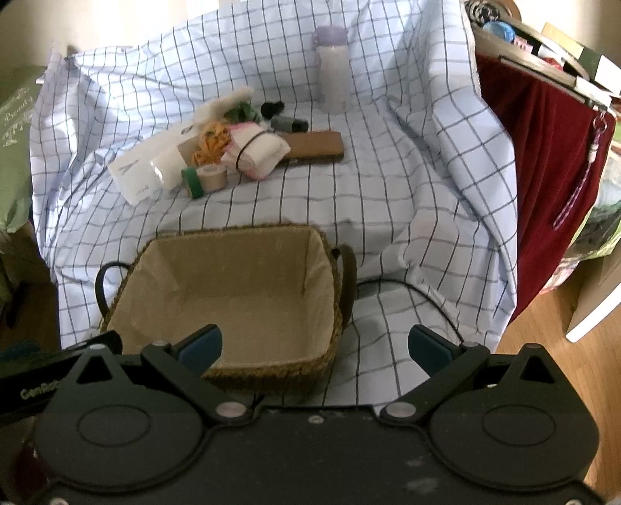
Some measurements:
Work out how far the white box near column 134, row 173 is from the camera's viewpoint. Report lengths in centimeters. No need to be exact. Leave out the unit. 36
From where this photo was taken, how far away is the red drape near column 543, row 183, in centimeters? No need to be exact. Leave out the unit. 27
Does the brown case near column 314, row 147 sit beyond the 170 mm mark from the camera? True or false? True
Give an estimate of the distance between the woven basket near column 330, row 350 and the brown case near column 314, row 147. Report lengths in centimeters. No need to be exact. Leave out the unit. 31
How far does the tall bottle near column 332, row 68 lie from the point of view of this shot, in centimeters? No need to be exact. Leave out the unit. 47
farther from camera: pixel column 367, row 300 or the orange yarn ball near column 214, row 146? orange yarn ball near column 214, row 146
